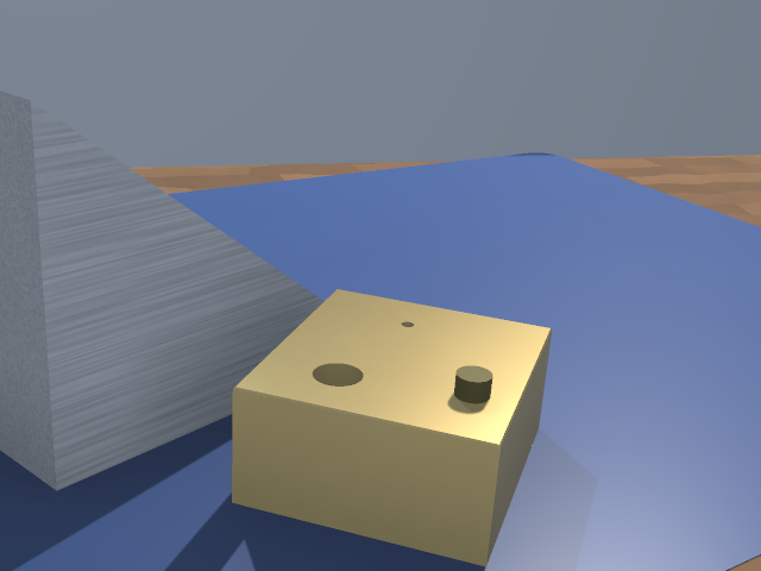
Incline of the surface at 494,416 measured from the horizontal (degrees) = 0
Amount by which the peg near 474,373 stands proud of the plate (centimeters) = 0.7
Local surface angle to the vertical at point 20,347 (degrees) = 0
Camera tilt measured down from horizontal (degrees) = 22
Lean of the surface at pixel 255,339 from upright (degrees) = 0
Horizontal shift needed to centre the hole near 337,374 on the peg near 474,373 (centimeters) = 3.9
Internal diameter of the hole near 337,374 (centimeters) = 1.5
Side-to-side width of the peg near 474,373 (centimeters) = 1.0
